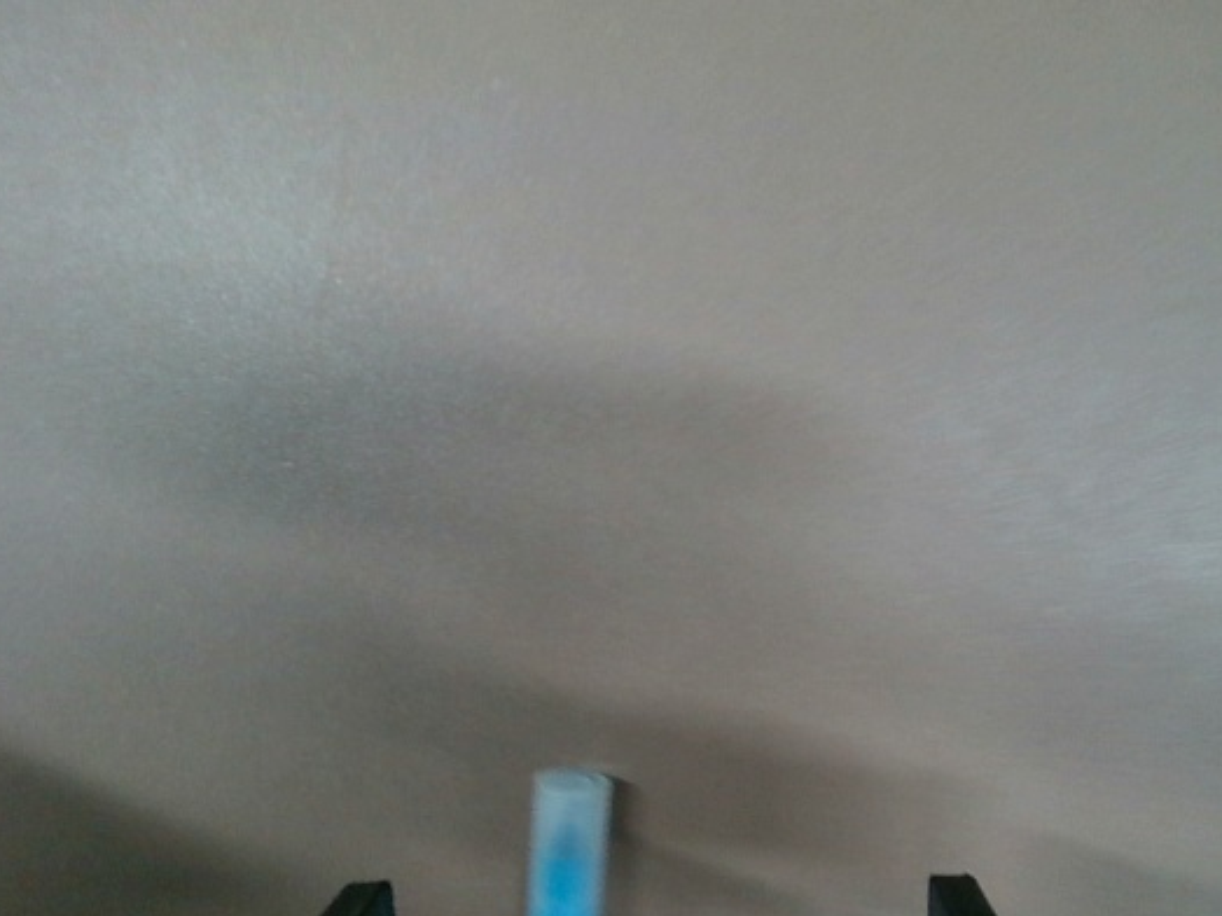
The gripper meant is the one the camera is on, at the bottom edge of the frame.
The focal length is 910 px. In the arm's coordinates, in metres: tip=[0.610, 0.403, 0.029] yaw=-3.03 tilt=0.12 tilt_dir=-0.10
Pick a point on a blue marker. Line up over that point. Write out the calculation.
Blue marker: at (568, 812)
Spot straight below the gripper: (687, 831)
Gap right in the image ≈ -0.025 m
Gap up in the image ≈ 0.006 m
Image right, in the arm's axes = (cos(yaw), sin(yaw)) = (cos(-3.03), sin(-3.03)) = (-0.994, -0.111)
Image up, in the arm's axes = (-sin(yaw), cos(yaw)) = (0.111, -0.994)
Move = gap right × image right + gap up × image up = -0.025 × (-0.994, -0.111) + 0.006 × (0.111, -0.994) = (0.026, -0.003) m
Goal = tip + move = (0.610, 0.403) + (0.026, -0.003) = (0.636, 0.400) m
Distance to move = √(0.026² + (-0.003)²) = 0.026 m
Lined up already (within 0.02 m)? 0.026 ≥ 0.02, so no
